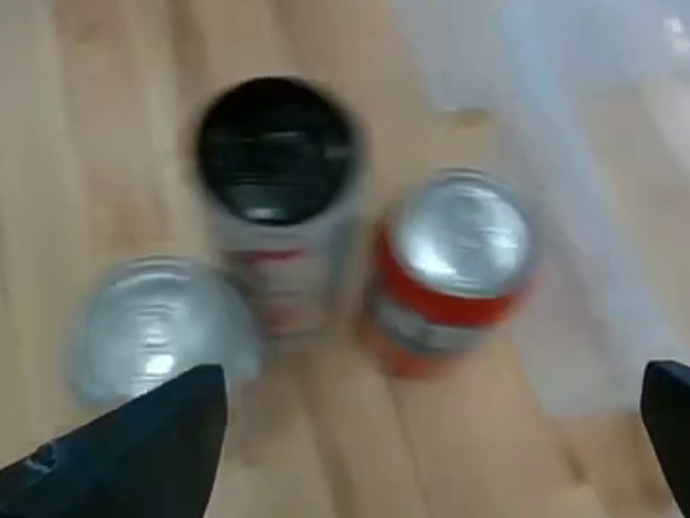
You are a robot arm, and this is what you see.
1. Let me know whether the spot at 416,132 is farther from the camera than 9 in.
yes
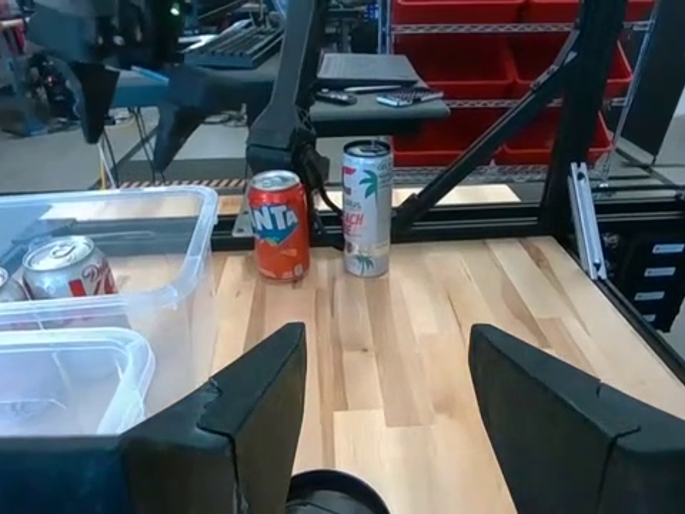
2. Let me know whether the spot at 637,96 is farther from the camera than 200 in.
no
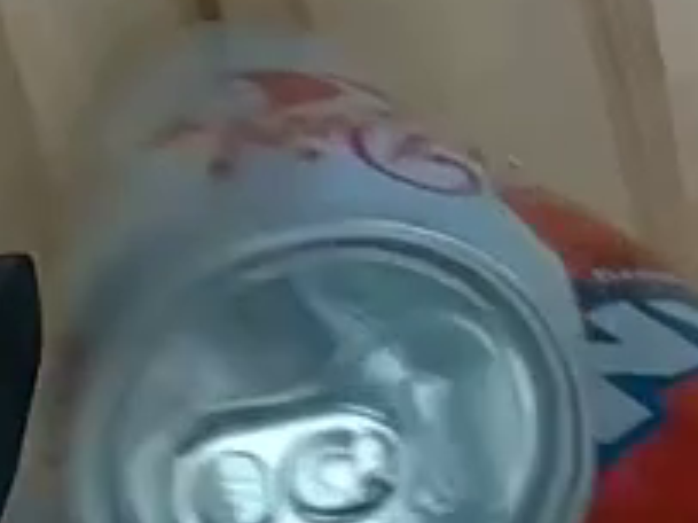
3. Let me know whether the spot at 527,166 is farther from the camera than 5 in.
yes
